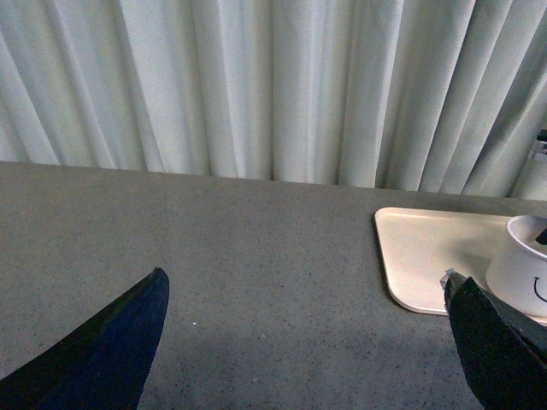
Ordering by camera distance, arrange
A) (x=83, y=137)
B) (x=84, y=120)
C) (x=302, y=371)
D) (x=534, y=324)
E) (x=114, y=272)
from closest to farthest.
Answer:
(x=534, y=324), (x=302, y=371), (x=114, y=272), (x=84, y=120), (x=83, y=137)

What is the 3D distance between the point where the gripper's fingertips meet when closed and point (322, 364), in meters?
0.277

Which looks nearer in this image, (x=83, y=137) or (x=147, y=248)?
(x=147, y=248)

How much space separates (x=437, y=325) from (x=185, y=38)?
577 mm

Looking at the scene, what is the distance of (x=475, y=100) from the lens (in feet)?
1.801

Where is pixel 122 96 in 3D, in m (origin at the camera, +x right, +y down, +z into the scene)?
(-0.287, -0.216, 0.647)

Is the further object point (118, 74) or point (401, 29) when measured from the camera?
point (118, 74)

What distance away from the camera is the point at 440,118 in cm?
57.9

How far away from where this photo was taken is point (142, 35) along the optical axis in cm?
55.0

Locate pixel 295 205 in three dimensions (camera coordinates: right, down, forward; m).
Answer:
(0.040, -0.008, 0.625)

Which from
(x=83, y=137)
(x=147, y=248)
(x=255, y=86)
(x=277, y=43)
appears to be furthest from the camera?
(x=83, y=137)

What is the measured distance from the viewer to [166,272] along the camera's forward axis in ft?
1.495

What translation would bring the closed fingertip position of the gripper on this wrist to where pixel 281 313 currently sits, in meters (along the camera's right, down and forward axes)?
(0.001, 0.099, 0.296)

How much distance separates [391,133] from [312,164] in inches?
6.33

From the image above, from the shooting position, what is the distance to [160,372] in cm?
32.7

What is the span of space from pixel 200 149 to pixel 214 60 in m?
0.194

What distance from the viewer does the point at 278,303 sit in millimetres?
412

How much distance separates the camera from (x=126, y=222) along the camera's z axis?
0.562m

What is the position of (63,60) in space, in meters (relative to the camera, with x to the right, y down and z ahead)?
(-0.375, -0.268, 0.604)

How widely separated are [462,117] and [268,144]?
1.136 feet

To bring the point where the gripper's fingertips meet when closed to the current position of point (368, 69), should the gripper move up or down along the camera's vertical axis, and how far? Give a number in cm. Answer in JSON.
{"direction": "up", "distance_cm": 24.7}

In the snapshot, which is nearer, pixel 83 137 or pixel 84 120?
pixel 84 120

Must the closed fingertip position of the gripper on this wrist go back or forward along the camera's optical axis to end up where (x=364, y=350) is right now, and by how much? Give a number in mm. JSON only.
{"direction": "forward", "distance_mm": 254}

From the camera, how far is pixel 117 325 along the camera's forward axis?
7.4 cm

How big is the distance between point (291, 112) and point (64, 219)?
42.7 centimetres

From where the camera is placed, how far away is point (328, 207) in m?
0.621

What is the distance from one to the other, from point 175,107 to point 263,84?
0.176 meters
